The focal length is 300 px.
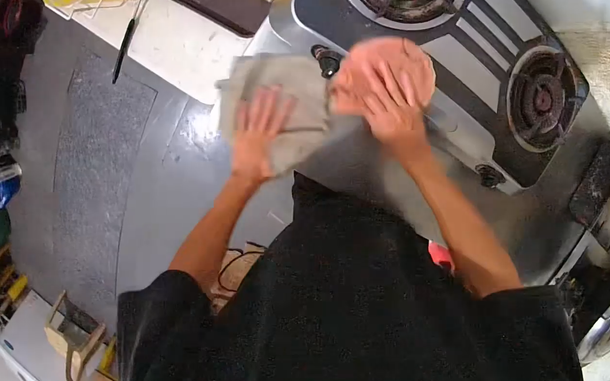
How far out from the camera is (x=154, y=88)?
1241mm

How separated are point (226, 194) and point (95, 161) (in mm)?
1408

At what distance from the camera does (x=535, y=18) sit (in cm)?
37.7

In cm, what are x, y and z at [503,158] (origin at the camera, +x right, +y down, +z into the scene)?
(40.2, -5.9, 50.6)

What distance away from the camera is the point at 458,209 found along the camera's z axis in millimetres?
394

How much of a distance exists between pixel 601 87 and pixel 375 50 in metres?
0.654

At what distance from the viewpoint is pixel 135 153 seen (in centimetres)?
135.7

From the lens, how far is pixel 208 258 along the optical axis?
0.464 meters

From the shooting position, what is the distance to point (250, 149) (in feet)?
1.758

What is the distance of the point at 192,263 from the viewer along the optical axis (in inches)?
17.70

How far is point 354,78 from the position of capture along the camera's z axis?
441 mm

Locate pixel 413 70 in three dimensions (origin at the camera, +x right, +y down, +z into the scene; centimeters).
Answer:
(17.0, -19.4, 42.6)

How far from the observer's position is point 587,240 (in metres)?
0.659

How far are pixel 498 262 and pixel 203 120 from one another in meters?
1.310

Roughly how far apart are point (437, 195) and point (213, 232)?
1.199ft

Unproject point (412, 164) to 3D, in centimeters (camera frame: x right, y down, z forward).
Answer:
(17.3, -4.2, 45.5)
